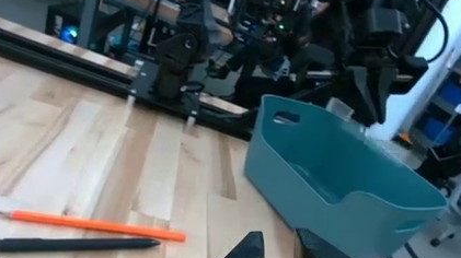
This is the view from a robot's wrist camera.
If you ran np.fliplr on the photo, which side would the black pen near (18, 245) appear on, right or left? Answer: right
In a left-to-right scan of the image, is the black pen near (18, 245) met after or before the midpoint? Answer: before
